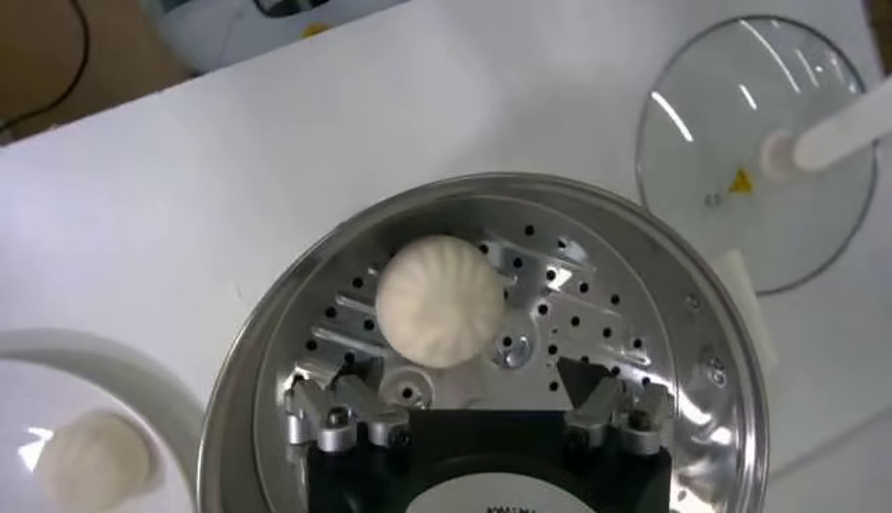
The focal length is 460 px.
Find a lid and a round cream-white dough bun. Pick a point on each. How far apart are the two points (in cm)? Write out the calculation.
Lid: pixel (760, 78), depth ~ 48.5 cm
Round cream-white dough bun: pixel (438, 300), depth ~ 24.6 cm
Gap in the image plane ~ 40.1 cm
Depth gap = 48.5 - 24.6 = 23.9 cm
Total distance = sqrt(gap in the image plane**2 + depth gap**2) = sqrt(40.1**2 + 23.9**2) = 46.7 cm
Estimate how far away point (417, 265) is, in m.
0.26
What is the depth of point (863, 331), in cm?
52.4
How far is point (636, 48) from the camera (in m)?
0.46
